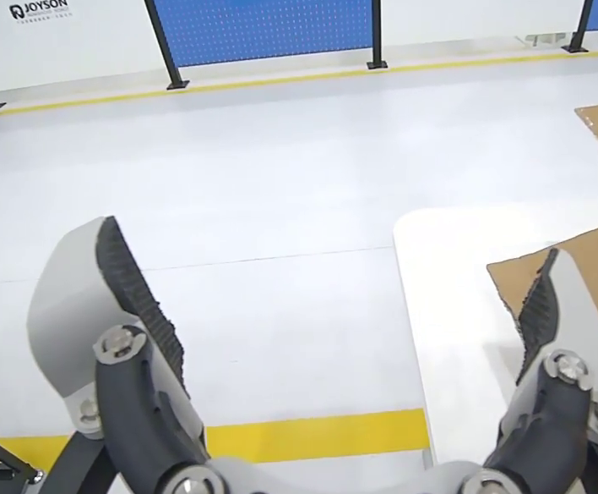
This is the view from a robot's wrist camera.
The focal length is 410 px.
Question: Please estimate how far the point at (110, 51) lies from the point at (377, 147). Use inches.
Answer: Around 75.4 in.

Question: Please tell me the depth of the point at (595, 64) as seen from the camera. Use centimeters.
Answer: Around 232.4 cm.

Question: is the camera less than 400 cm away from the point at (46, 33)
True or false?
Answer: True.

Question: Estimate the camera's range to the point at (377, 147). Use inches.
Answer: Around 74.0 in.

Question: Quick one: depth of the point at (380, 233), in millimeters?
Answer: Around 1454 mm.

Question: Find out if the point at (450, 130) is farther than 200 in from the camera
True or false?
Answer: False.

